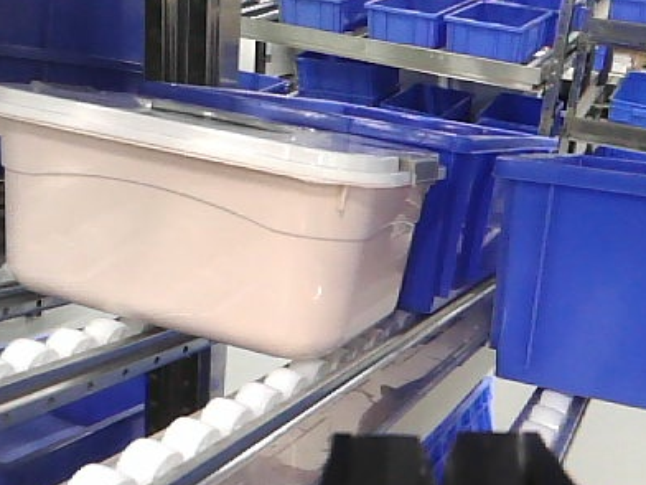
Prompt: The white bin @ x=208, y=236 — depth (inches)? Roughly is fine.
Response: It's roughly 22 in from the lens.

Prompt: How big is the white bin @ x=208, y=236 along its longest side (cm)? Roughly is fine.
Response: I'd say 30 cm.

